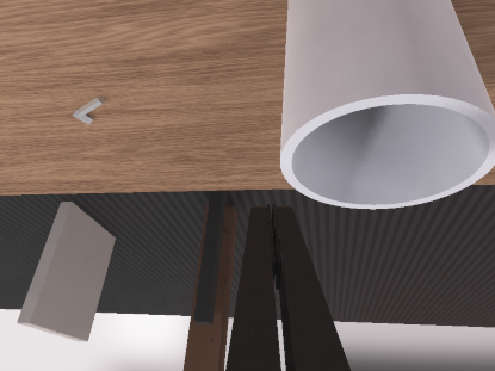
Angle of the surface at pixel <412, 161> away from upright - 1 degree
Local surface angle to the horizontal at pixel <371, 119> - 89 degrees
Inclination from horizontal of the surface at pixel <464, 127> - 89 degrees
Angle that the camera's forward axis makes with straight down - 62 degrees
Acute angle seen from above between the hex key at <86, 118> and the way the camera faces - 50 degrees
